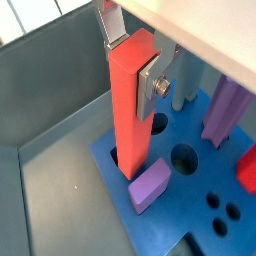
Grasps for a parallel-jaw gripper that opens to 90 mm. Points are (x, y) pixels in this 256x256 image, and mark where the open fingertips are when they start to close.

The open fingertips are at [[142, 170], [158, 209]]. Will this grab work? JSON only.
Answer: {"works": true}

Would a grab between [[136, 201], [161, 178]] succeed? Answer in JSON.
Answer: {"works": false, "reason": "too_narrow"}

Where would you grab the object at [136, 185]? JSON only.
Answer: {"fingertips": [[140, 173], [159, 207]]}

